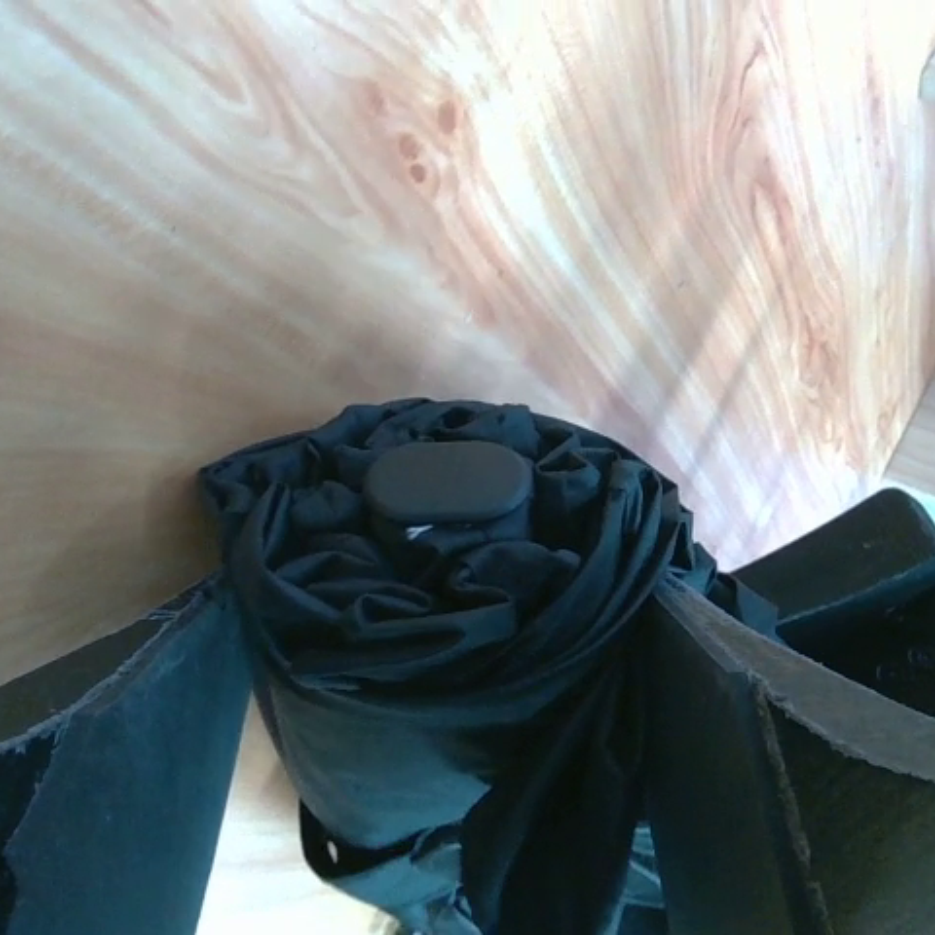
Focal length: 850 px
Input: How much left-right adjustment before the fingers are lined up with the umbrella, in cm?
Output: 0.4 right
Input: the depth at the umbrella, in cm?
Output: 12.2
